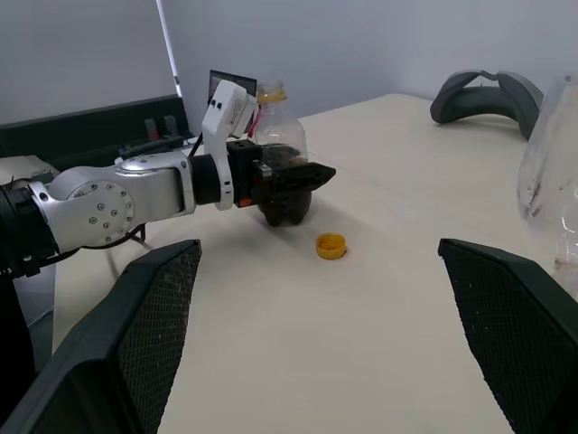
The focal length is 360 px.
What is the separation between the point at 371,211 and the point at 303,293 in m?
0.15

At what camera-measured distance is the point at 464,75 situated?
0.58 metres

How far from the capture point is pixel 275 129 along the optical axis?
16.23 inches

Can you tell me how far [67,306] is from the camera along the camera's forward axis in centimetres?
32.2

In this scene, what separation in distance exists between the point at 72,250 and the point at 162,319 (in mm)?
263

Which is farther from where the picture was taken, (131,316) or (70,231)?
(70,231)

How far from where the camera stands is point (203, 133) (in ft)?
1.10

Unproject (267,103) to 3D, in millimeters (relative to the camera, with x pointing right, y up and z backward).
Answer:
(-23, 132, -416)

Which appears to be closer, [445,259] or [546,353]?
[546,353]

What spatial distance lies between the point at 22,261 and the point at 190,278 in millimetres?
244

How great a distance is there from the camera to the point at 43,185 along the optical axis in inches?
10.68

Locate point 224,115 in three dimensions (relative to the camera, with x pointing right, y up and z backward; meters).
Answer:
(-0.056, 0.091, -0.317)

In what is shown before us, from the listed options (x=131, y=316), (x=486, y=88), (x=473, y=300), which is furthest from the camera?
(x=486, y=88)

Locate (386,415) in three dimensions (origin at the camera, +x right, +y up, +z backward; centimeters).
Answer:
(6.0, -12.0, -21.8)

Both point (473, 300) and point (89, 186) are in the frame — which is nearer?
point (473, 300)

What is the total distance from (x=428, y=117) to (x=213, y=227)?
491mm

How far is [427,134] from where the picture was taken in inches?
24.33

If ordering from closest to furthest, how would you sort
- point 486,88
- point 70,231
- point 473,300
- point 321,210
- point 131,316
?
1. point 131,316
2. point 473,300
3. point 70,231
4. point 321,210
5. point 486,88

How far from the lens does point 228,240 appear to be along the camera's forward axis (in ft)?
1.29

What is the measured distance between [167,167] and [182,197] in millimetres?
33

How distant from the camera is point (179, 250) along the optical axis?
0.09 meters

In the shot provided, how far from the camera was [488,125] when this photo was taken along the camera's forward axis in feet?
2.03

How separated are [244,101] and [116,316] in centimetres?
29.1
